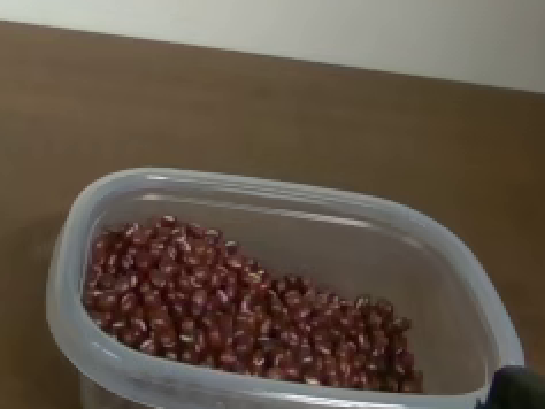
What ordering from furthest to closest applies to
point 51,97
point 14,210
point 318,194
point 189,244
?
point 51,97 → point 14,210 → point 318,194 → point 189,244

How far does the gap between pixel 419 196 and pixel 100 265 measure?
265 mm

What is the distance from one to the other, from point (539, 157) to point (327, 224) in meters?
0.296

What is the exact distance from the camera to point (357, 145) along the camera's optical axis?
20.86 inches

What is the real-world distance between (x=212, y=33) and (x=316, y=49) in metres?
0.087

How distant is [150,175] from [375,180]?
8.69 inches

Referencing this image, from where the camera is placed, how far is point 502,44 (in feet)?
2.121

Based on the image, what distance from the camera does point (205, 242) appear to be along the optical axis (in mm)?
303

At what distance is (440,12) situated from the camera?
62.3 centimetres

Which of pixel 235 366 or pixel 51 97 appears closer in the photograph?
pixel 235 366

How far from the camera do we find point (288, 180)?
1.551 feet

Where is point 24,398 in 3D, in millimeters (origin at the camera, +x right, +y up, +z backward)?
(-99, -78, -294)

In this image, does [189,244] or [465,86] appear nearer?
[189,244]

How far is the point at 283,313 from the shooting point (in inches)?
11.52

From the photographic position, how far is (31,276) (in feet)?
1.147

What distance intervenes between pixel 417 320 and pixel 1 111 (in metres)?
0.289

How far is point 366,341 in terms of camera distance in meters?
0.310

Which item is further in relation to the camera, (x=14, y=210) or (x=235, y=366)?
(x=14, y=210)

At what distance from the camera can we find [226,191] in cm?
31.6

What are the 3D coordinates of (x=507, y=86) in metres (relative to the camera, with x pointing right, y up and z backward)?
(0.193, 0.102, -0.670)

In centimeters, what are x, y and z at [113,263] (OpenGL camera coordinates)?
(-6.0, -2.2, -28.1)

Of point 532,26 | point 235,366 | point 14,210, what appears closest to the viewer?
point 235,366

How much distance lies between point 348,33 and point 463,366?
384 mm
